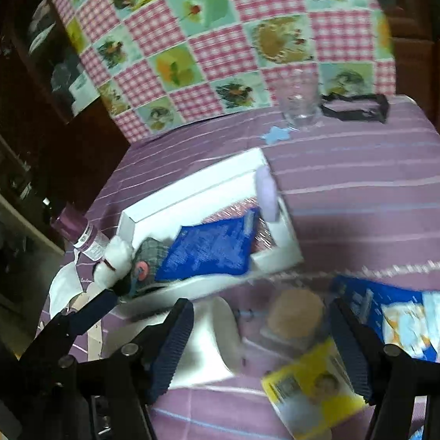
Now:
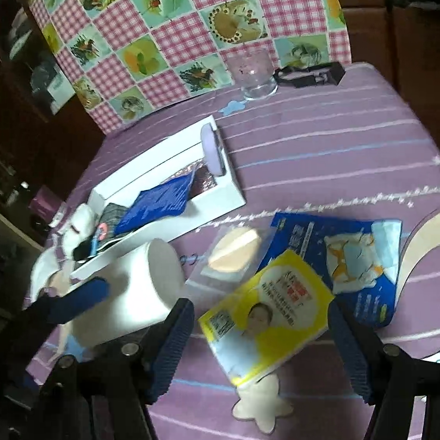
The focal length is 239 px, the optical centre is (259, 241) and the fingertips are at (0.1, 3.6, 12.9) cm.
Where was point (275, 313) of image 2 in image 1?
[341, 384]
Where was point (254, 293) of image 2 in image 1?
[321, 363]
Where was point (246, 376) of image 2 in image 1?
[307, 434]
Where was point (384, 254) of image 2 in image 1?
[432, 326]
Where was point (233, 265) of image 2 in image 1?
[297, 331]
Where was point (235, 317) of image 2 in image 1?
[302, 384]
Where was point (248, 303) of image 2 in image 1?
[315, 373]
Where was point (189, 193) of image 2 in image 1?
[249, 249]
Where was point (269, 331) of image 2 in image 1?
[333, 398]
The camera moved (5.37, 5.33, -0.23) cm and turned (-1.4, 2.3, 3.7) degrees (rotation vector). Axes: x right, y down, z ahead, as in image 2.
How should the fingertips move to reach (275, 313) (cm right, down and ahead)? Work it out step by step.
Same point in image 1: (341, 384)
Lens distortion: too large to triangulate
Estimated depth ≈ 16.5 cm
Right of the camera ≈ 1.2 cm
Down from the camera ≈ 5.2 cm
Offset = (right, down, depth) - fingertips = (1.2, 5.2, 16.5) - (0.1, 3.6, 12.9) = (1.1, 1.6, 3.6) cm
Between the fingers? no
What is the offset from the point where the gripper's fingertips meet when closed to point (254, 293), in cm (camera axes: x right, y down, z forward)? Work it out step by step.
Same point in image 1: (321, 363)
Lens distortion: too large to triangulate
Estimated depth ≈ 18.0 cm
Right of the camera = (x - centre x) * depth / focal length = (254 - 259) * 18.0 / 239 = -0.4 cm
Down from the camera = (y - centre y) * depth / focal length = (293 - 241) * 18.0 / 239 = 3.9 cm
Offset = (right, down, depth) - fingertips = (-0.4, 3.9, 18.0) - (0.1, 3.6, 12.9) = (-0.5, 0.3, 5.1) cm
Between the fingers? no
